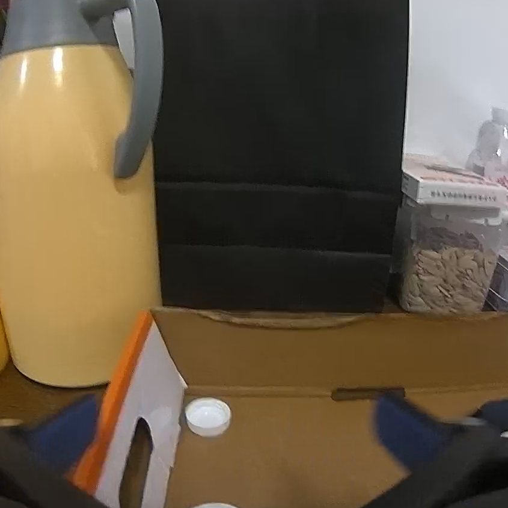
Q1. Toward which side of the frame must the black paper bag seen at x=279, y=142 be moved to get to the yellow thermos jug? Say left or right.
A1. left

Q2. Does the width of the loose white cap seen at x=207, y=416 fall short of 0.02 meters? Yes or no?
A2. no

Q3. As the image shows it, is the yellow thermos jug left or right of the loose white cap seen at x=207, y=416?
A3. left

Q4. In terms of the image's left and right, which way does the black paper bag seen at x=279, y=142 go to reach the open cardboard box seen at x=361, y=358?
A4. right

Q5. If you use the yellow thermos jug as a reference, is the seed jar on the left or the right in the photo?
A5. right

Q6. The yellow thermos jug is fixed in place. Closer to the camera or farther from it: which way does the black paper bag seen at x=279, y=142 have to go to reach it?
A6. closer

Q7. If someone dragged the yellow thermos jug to the seed jar, would that drag bring the object closer to the camera or farther from it?
A7. farther

Q8. On the screen, to get to the black paper bag seen at x=279, y=142, which vertical direction does the open cardboard box seen at x=361, y=358 need to take?
A8. up

